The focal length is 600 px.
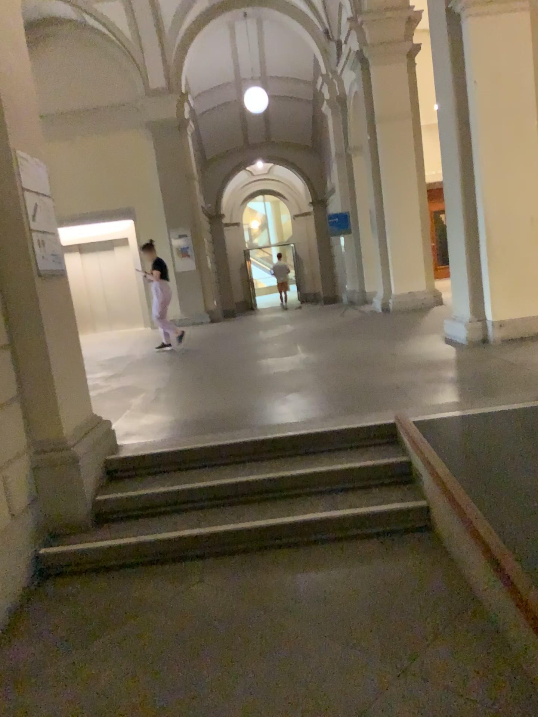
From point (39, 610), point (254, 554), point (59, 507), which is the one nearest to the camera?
point (39, 610)

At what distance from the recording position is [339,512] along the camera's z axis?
3104mm

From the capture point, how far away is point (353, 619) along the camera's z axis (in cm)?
241

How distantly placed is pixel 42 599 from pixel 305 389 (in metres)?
2.55

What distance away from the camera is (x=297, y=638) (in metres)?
2.33

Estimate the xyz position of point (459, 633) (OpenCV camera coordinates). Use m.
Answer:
(0.71, 1.03, 2.24)

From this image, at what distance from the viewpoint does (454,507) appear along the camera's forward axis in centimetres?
256

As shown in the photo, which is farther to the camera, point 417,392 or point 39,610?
point 417,392

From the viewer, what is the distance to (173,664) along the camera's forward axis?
2.27 meters

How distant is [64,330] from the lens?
3600 millimetres

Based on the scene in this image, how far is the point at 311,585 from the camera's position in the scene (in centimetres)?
269

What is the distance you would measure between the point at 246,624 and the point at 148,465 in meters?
1.47

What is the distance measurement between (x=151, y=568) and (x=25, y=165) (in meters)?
2.24

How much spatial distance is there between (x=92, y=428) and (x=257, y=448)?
3.29ft

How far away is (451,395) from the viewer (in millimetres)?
4098

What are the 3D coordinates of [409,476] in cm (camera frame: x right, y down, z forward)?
(79, 68, 340)

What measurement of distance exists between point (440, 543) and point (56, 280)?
2573mm

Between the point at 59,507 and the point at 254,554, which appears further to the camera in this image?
the point at 59,507

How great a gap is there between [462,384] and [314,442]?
1.31 metres

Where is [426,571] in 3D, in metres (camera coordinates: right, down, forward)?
(0.69, 0.96, 2.67)

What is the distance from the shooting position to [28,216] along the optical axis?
3.24 meters

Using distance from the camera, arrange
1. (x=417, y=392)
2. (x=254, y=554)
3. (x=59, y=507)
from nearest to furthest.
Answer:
(x=254, y=554) → (x=59, y=507) → (x=417, y=392)
